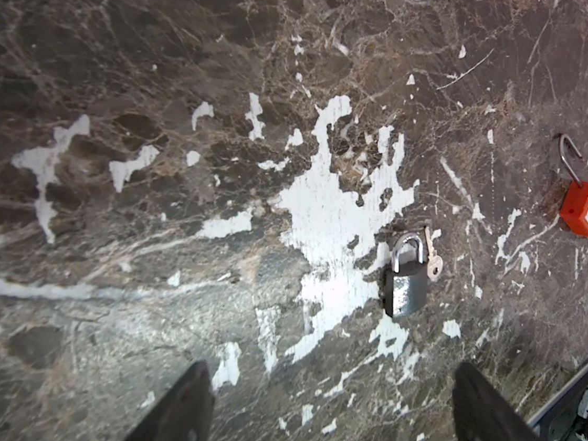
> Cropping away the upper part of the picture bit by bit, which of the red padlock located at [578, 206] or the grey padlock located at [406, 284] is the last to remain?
The grey padlock
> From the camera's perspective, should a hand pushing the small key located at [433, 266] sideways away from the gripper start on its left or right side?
Left
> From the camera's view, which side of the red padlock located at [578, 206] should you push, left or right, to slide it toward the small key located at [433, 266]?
Right
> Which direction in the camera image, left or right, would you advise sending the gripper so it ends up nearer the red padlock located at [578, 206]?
Right
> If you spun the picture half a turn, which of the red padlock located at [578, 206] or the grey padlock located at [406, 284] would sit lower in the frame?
The red padlock
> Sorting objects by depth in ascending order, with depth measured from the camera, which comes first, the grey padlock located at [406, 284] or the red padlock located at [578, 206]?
The grey padlock
